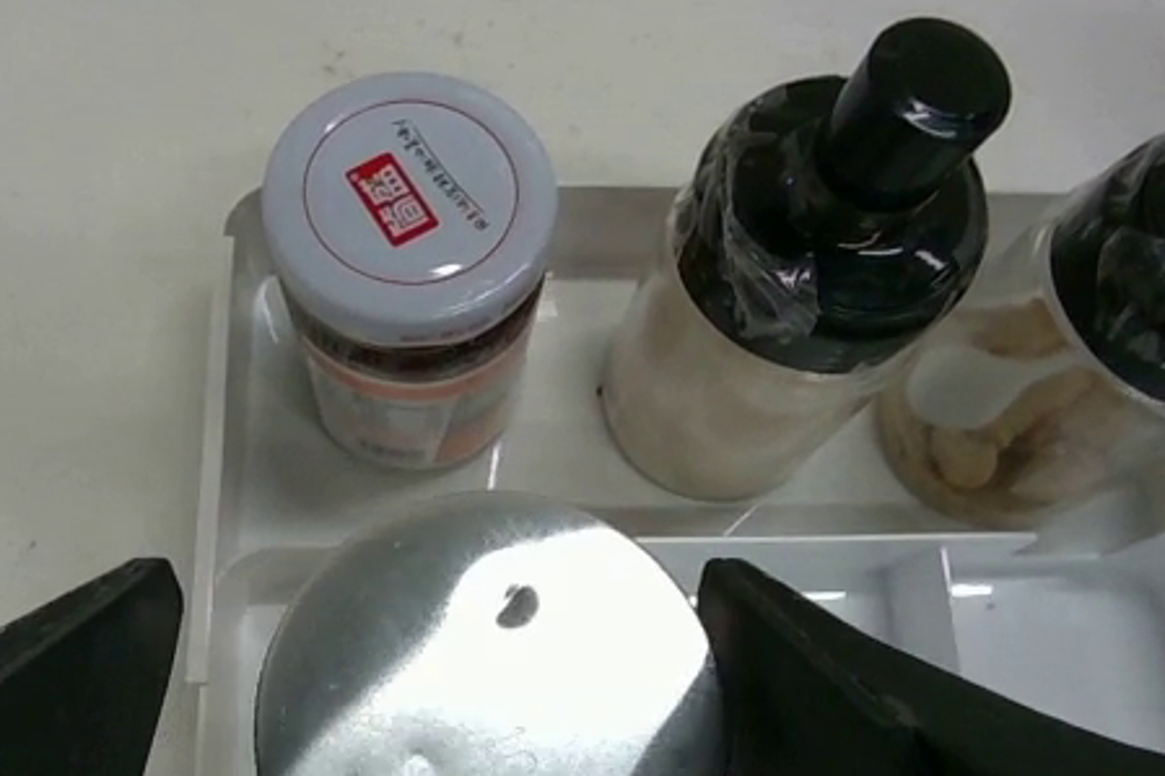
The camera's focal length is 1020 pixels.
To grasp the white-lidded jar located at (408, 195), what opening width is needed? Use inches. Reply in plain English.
The true width of the white-lidded jar located at (408, 195) is 2 in.
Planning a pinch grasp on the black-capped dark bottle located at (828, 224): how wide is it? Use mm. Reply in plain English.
The true width of the black-capped dark bottle located at (828, 224) is 56 mm.
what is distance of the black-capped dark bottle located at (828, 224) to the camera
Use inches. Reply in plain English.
The black-capped dark bottle located at (828, 224) lies at roughly 7 in from the camera.
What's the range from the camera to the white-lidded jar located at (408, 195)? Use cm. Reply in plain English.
From the lens, the white-lidded jar located at (408, 195) is about 21 cm away.
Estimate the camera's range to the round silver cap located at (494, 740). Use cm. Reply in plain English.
From where the picture was taken, the round silver cap located at (494, 740) is about 12 cm away.
